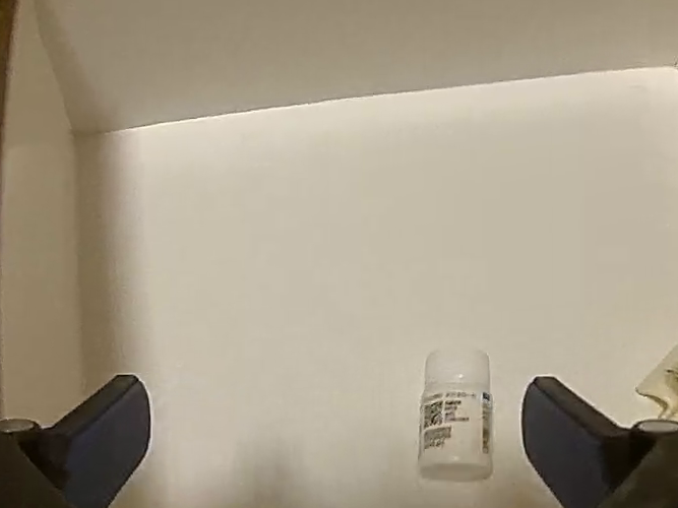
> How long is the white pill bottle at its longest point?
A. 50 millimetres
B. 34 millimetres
A
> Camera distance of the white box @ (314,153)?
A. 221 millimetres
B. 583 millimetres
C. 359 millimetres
C
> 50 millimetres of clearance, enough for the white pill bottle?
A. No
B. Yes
B
